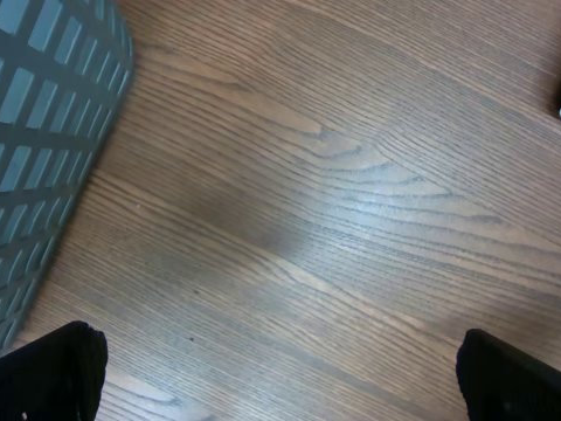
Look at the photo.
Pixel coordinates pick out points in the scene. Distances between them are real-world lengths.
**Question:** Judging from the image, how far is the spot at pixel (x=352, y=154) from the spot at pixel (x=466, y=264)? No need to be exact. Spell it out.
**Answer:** fifteen centimetres

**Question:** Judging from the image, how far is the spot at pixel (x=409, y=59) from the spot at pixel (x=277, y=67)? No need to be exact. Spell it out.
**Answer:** twelve centimetres

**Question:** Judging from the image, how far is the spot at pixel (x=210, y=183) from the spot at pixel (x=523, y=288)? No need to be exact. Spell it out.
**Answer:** thirty centimetres

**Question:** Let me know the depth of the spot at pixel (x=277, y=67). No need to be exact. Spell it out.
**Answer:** thirty-three centimetres

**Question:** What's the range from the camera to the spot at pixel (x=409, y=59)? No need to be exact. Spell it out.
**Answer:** thirty-four centimetres

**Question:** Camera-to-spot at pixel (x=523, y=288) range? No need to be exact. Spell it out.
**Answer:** thirty-five centimetres

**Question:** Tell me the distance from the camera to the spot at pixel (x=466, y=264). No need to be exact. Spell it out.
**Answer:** thirty-five centimetres

